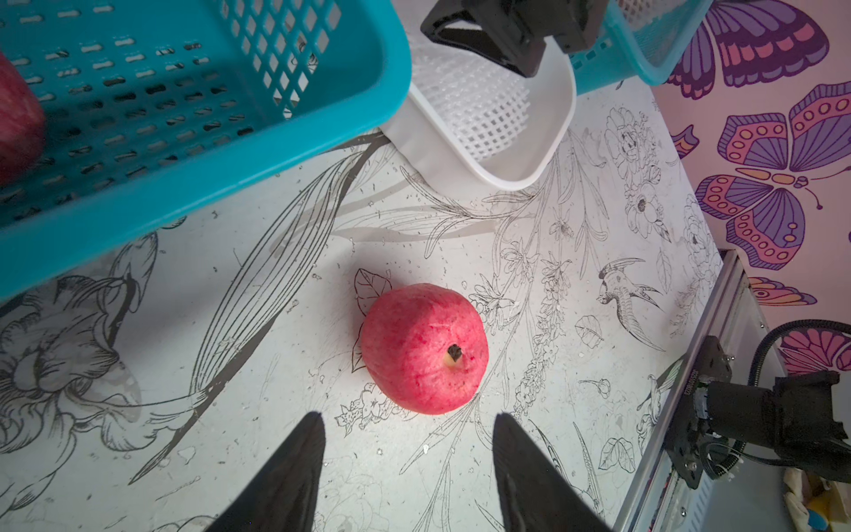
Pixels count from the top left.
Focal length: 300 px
Query: How far does the apple at pixel (423, 340) sit from the gripper fingertips?
Result: 60 mm away.
Query: How far does the teal basket at pixel (190, 95) sit from the gripper fingertips?
Result: 210 mm away.
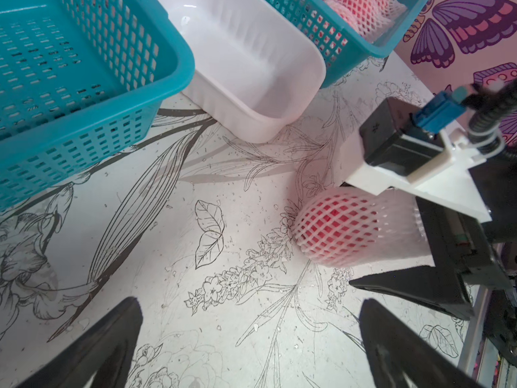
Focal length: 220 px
Query: How far does the white tray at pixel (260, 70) sit from the gripper fingertips?
Result: 330 mm away.
Query: How far does the teal perforated plastic basket at pixel (65, 63) sit from the gripper fingertips?
Result: 308 mm away.
